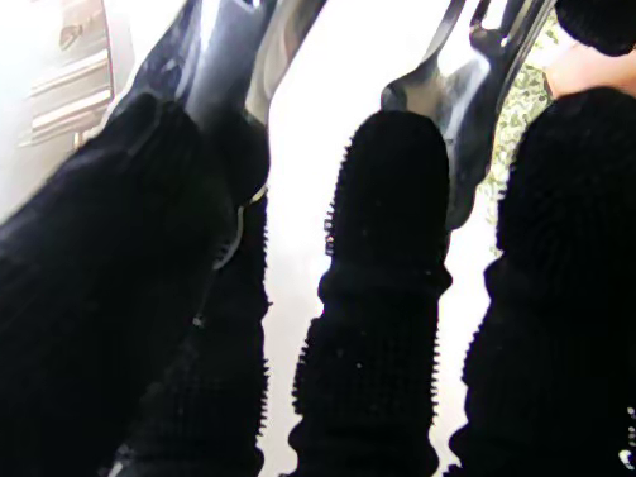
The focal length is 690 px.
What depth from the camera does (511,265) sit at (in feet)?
0.309

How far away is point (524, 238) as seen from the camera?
0.307 feet

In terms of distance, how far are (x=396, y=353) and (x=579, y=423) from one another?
1.21 inches

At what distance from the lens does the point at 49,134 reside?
0.923 m

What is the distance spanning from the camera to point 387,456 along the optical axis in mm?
110

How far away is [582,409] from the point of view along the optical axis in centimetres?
9.3

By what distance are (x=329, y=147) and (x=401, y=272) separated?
664 mm

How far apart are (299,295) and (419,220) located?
0.608 metres

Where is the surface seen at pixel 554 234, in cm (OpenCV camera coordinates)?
(3.1, 0.0, 9.2)

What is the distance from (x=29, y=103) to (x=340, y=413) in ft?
3.166

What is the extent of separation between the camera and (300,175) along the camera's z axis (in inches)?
30.33

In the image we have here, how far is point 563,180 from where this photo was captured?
9.1cm

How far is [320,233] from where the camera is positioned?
2.405 feet

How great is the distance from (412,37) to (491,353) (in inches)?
28.84

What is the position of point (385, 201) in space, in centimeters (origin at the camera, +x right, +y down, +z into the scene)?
(1.0, -0.6, 11.0)

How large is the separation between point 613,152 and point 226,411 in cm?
7.4

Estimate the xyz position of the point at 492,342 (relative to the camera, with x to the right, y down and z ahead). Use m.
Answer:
(0.024, 0.014, 0.096)

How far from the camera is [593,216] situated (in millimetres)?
90
